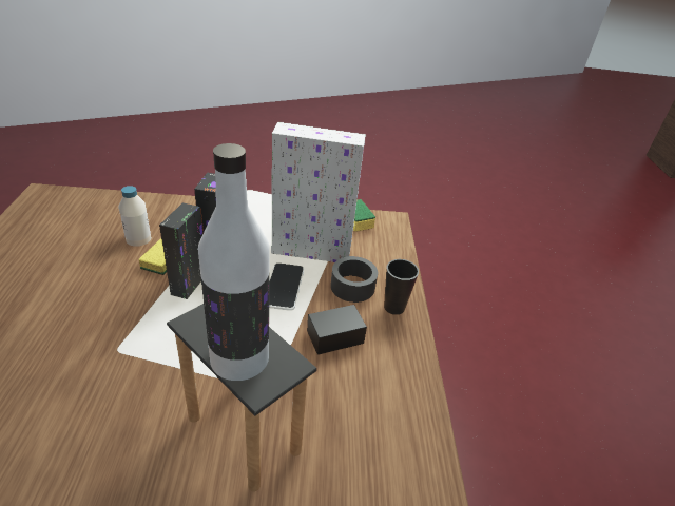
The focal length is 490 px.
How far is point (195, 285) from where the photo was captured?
1064 millimetres

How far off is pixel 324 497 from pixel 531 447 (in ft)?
3.54

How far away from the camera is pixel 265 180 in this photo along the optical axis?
2.74 metres

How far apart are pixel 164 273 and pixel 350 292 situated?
409 millimetres

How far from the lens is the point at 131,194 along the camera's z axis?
109.7 cm

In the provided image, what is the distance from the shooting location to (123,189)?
1.10 metres

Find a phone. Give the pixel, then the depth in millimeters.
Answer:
(285, 286), 1088 millimeters

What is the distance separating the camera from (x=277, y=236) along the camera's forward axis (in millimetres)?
1152

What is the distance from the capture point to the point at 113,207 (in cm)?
128.0

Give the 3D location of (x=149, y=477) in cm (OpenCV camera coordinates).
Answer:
(-27.8, 33.2, 74.5)

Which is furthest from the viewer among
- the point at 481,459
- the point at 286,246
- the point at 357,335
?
the point at 481,459

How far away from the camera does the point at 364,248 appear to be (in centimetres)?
123.6

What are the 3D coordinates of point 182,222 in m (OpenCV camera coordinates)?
(-0.291, -0.057, 0.948)

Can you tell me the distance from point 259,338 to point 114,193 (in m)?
0.92

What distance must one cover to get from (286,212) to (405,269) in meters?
0.29

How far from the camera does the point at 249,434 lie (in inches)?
25.49

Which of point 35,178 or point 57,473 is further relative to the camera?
point 35,178

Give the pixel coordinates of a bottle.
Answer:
(134, 217)

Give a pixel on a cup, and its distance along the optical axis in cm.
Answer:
(399, 287), 99.9 cm

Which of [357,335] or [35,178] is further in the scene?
[35,178]
